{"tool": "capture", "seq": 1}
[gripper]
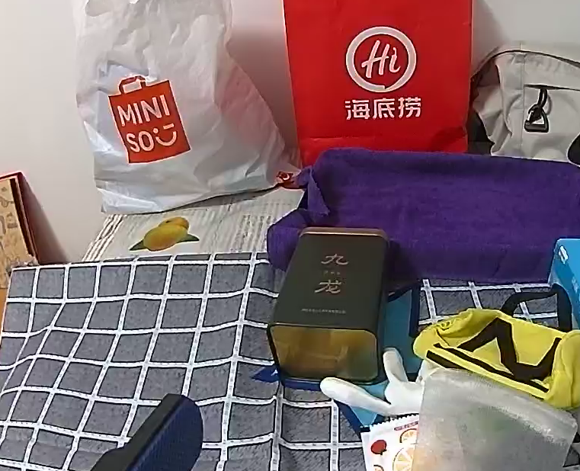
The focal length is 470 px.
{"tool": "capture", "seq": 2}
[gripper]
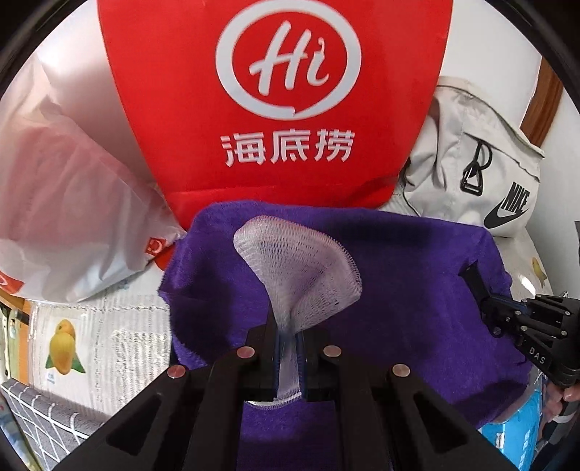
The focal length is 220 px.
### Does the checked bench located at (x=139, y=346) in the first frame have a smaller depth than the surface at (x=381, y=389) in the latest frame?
No.

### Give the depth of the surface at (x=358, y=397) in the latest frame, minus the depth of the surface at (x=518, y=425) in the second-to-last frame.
-157 millimetres.

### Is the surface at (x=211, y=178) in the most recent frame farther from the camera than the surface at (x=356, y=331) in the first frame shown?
No.

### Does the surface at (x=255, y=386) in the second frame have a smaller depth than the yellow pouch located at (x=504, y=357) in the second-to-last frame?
Yes.

